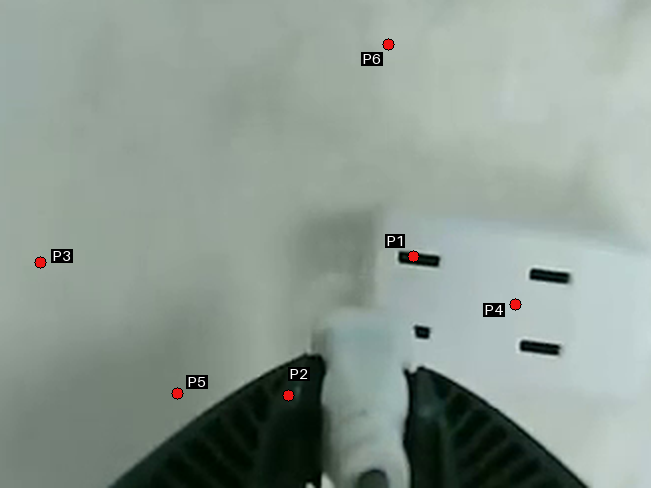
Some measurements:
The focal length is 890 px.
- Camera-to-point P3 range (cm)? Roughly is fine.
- 17 centimeters
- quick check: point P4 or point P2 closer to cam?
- point P2
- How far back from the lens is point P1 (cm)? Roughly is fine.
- 16 centimeters
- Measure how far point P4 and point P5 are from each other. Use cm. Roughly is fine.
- 6 centimeters
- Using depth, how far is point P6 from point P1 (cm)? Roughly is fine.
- 4 centimeters
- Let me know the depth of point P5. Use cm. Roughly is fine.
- 17 centimeters
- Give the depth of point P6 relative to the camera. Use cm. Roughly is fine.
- 17 centimeters
